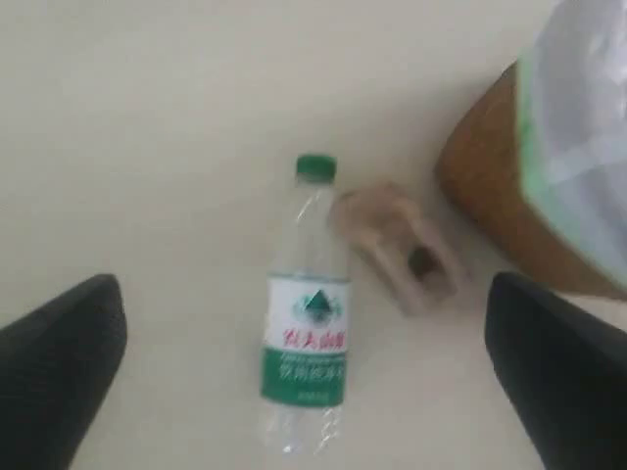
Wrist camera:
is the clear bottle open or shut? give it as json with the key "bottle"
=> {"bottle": "shut"}
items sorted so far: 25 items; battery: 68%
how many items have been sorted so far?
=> 25 items
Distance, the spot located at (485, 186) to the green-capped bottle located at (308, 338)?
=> Approximately 0.161 metres.
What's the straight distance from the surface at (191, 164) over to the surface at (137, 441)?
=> Around 0.221 metres, point to point.
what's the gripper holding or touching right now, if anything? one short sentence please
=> the gripper isn't holding anything.
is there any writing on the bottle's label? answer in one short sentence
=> yes, there's writing on the label.
